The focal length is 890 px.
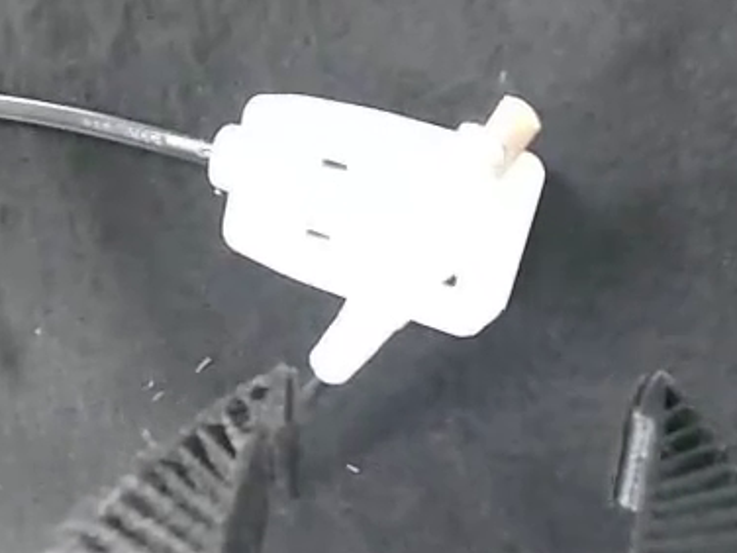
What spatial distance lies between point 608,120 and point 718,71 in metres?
0.018

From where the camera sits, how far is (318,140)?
0.482ft

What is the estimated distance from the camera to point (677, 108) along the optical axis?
14.0 centimetres

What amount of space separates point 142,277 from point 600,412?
9.4cm

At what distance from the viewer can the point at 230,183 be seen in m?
0.153

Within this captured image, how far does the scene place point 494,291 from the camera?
0.144 metres

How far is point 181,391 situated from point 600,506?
0.086 meters

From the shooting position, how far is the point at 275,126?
15.0cm

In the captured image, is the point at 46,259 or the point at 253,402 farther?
the point at 46,259

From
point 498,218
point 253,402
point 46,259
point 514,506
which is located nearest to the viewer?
point 253,402

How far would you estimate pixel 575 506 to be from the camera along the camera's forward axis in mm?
159

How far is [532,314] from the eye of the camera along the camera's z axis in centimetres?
15.5

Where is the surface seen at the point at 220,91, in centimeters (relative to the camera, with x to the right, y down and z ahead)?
(-2.8, -3.5, 16.8)

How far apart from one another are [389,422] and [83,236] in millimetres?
75

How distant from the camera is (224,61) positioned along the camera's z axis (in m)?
0.166

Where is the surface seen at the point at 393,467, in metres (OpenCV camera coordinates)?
(0.005, 0.037, 0.171)

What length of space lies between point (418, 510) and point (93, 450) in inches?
2.95

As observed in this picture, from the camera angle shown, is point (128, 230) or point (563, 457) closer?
point (563, 457)

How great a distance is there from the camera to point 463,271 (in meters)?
0.143

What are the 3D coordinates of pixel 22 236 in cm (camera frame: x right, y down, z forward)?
(-7.4, -0.9, 19.1)

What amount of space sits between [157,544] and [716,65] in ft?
0.348

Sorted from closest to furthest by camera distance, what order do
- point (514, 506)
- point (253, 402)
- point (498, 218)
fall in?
point (253, 402)
point (498, 218)
point (514, 506)
